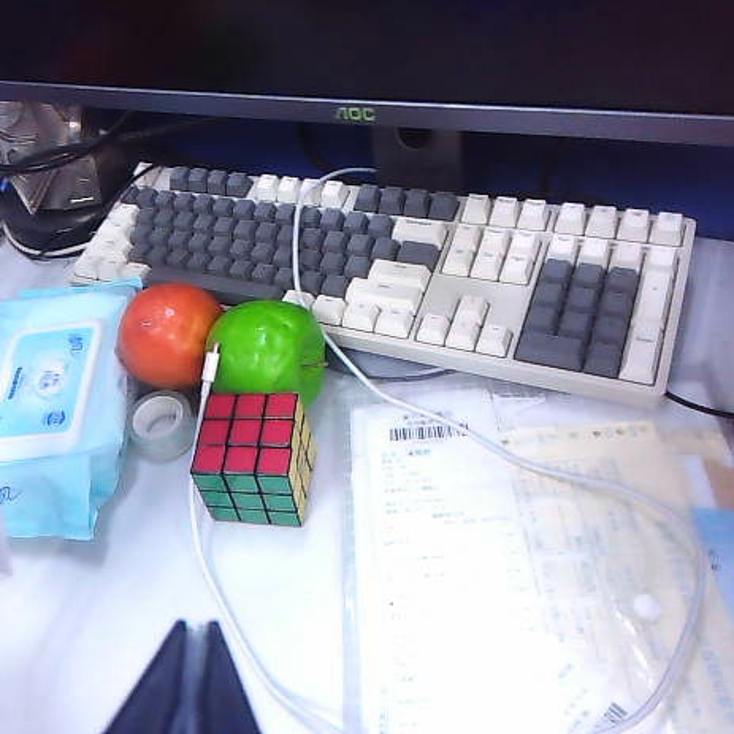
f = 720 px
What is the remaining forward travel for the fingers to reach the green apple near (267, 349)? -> The remaining forward travel before the fingers are even with the green apple near (267, 349) is 12.4 in.
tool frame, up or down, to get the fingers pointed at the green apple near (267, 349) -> In the end effector's frame, pointing straight at the green apple near (267, 349) requires the gripper to move down.
